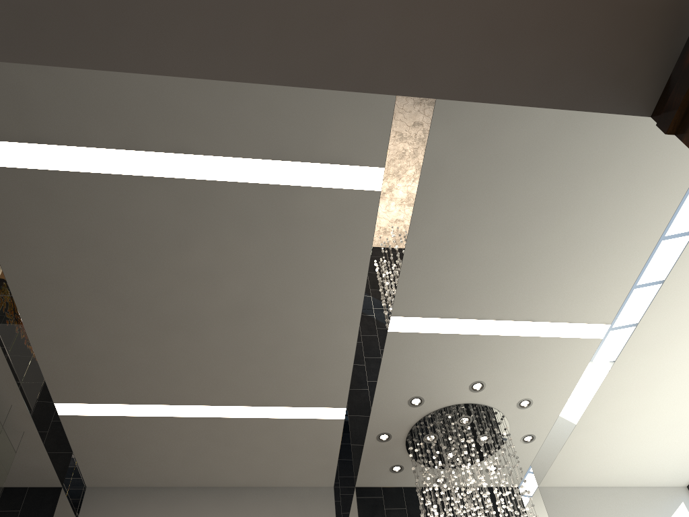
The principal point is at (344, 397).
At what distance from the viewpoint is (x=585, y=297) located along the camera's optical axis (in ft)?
18.9

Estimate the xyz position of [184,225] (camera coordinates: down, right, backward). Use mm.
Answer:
(-1444, -1341, -4870)

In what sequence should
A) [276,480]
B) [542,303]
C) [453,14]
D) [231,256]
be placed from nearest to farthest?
[453,14] < [231,256] < [542,303] < [276,480]

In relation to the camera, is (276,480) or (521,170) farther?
(276,480)

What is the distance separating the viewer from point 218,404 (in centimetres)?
652

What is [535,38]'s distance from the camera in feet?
3.85

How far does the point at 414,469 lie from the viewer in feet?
23.1

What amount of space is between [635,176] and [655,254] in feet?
3.01

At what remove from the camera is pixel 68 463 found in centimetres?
711

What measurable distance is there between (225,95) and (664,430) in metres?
6.53

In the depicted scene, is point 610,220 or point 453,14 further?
point 610,220

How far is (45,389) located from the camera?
6156 millimetres

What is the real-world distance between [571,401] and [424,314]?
2.41m

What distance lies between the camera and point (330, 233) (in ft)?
16.5

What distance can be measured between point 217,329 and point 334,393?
1.52 metres

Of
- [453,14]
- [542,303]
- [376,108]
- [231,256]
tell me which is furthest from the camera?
[542,303]

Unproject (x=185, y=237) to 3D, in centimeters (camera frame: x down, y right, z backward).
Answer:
(-137, -136, -495)

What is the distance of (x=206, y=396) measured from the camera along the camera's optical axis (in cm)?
641

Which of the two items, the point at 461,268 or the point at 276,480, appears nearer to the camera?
the point at 461,268

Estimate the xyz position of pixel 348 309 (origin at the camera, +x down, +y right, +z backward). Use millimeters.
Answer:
(-863, 36, -5649)

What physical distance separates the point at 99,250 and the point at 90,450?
289cm

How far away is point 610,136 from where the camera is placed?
4565mm

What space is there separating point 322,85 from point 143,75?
348 centimetres
